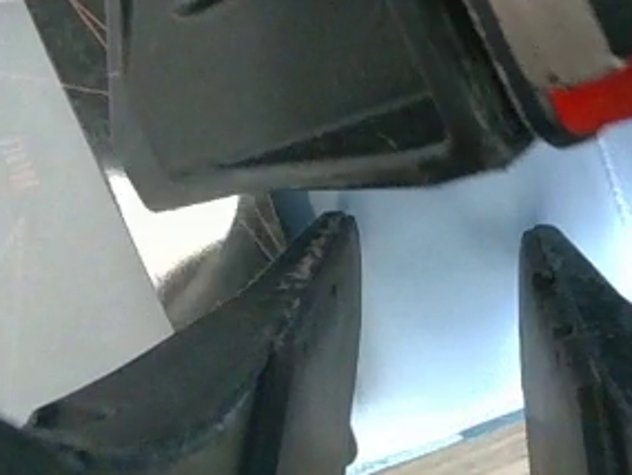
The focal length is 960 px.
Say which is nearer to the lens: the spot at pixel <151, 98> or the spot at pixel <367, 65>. the spot at pixel <367, 65>
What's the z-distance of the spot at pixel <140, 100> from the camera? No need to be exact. 125 mm
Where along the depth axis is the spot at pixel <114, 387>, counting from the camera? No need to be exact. 86 mm
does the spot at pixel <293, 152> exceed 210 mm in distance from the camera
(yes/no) no
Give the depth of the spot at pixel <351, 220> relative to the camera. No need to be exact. 148 mm
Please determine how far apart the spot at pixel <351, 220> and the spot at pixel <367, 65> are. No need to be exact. 57 mm
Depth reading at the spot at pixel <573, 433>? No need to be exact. 82 mm
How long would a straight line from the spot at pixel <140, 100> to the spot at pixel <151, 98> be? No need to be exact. 3 mm
